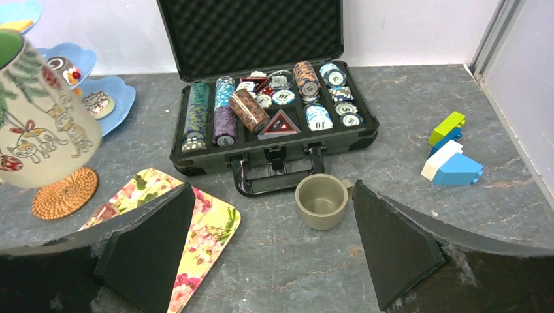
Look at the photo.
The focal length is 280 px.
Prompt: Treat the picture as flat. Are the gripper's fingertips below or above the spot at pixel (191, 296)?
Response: above

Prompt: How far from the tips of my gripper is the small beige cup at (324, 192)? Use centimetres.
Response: 26.1

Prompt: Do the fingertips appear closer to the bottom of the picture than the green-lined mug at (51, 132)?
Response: yes

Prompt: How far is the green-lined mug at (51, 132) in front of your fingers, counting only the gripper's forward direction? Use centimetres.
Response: 9.1

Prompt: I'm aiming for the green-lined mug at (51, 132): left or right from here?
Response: left

